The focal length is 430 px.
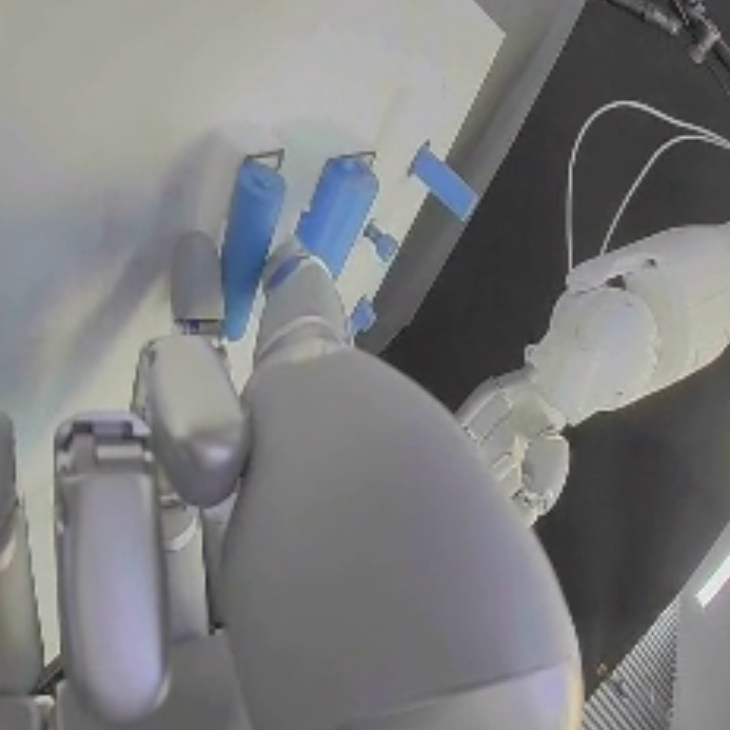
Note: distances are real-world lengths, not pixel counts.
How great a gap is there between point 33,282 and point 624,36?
82.8 cm

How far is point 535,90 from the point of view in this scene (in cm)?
58.3

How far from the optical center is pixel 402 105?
0.213 meters

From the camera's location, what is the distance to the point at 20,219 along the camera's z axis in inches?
2.80

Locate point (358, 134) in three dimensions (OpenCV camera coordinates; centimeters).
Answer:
(-0.1, -8.5, 18.8)

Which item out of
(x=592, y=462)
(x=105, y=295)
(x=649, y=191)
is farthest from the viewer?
(x=592, y=462)

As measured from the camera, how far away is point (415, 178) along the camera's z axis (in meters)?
0.302

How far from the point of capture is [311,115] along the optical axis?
0.149 metres

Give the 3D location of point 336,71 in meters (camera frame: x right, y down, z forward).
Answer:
(-0.008, -0.088, 0.147)

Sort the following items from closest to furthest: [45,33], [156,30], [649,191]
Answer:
[45,33] < [156,30] < [649,191]

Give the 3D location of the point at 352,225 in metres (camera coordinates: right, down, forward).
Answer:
(-0.004, -0.042, 0.160)

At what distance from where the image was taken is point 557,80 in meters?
0.640

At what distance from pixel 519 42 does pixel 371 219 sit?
0.798 ft

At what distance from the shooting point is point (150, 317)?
0.133 meters

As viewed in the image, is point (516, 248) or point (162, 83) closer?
point (162, 83)

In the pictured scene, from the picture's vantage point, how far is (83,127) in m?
0.075

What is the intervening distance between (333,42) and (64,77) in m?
0.098

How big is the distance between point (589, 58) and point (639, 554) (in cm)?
94.3

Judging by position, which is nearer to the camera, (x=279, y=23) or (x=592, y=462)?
(x=279, y=23)

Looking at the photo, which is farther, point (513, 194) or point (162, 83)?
point (513, 194)

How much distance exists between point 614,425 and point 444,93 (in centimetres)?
92.9

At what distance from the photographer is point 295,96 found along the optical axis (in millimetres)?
135
